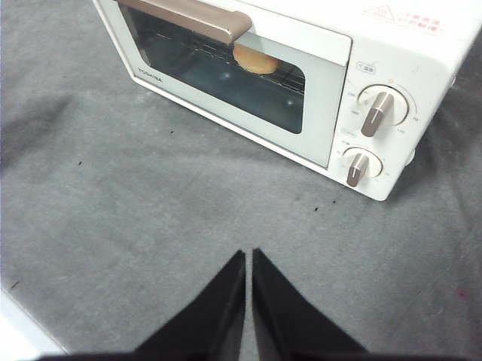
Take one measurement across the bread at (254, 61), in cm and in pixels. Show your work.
Real size ≈ 4.5 cm
Opposite edges: (233, 53), (275, 69)
Size in pixels = sqrt((275 - 233)^2 + (69 - 53)^2) = 45 px
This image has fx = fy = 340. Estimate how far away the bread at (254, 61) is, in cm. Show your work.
Depth = focal length * real size / size in pixels = 340 * 4.5 / 45 = 34.0 cm
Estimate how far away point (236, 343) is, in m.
0.099
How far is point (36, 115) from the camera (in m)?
0.490
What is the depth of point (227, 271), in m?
0.103
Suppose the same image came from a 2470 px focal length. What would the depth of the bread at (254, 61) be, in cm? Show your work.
Depth = focal length * real size / size in pixels = 2470 * 4.5 / 45 = 247.0 cm
